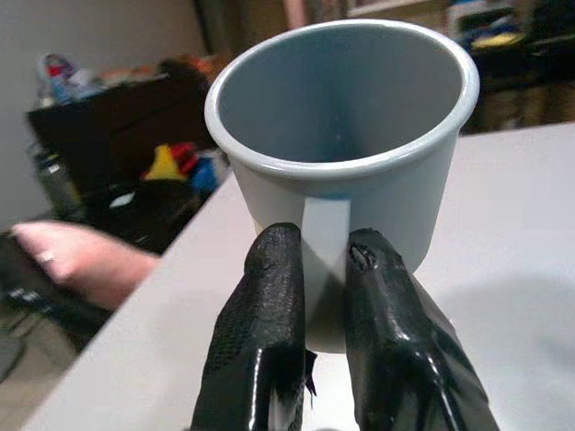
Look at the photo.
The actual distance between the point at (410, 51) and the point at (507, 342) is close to 25.4 cm.
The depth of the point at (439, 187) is 11.0 cm.
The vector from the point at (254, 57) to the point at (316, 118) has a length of 4.0 cm.
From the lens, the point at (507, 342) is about 28.1 cm away.
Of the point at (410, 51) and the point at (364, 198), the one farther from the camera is the point at (410, 51).
